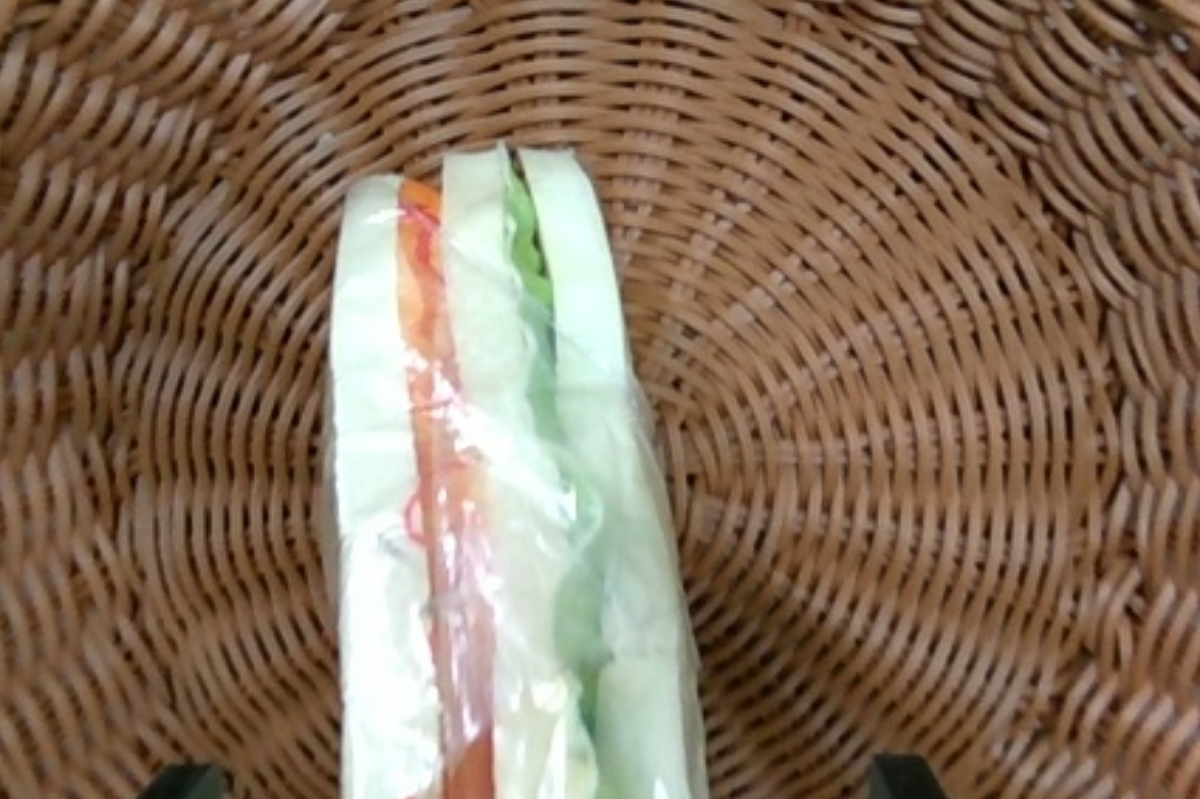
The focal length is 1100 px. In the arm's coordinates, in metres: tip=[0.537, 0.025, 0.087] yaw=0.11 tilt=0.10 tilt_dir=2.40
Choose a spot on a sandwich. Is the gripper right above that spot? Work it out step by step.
Sandwich: at (520, 616)
Going straight down, the gripper lands at: (539, 725)
Offset right in the picture ≈ -0.001 m
Offset up in the picture ≈ 0.020 m
Picture right, in the arm's axes = (cos(yaw), sin(yaw)) = (cos(0.11), sin(0.11)) = (0.994, 0.110)
Picture up, in the arm's axes = (-sin(yaw), cos(yaw)) = (-0.110, 0.994)
Move = offset right × picture right + offset up × picture up = -0.001 × (0.994, 0.110) + 0.020 × (-0.110, 0.994) = (-0.003, 0.020) m
Target = tip + move = (0.537, 0.025) + (-0.003, 0.020) = (0.534, 0.045) m
Distance to move = √((-0.003)² + 0.020²) = 0.02022 m
Lined up (within 0.02 m)? 0.02022 ≥ 0.02, so no
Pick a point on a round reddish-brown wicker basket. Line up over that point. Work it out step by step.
Round reddish-brown wicker basket: at (1065, 247)
Going straight down, the gripper lands at: (539, 725)
Offset right in the picture ≈ 0.100 m
Offset up in the picture ≈ 0.071 m
Picture right, in the arm's axes = (cos(yaw), sin(yaw)) = (cos(0.11), sin(0.11)) = (0.994, 0.110)
Picture up, in the arm's axes = (-sin(yaw), cos(yaw)) = (-0.110, 0.994)
Move = offset right × picture right + offset up × picture up = 0.100 × (0.994, 0.110) + 0.071 × (-0.110, 0.994) = (0.092, 0.082) m
Target = tip + move = (0.537, 0.025) + (0.092, 0.082) = (0.629, 0.107) m
Distance to move = √(0.092² + 0.082²) = 0.123 m
Already lined up (within 0.02 m)? 0.123 ≥ 0.02, so no
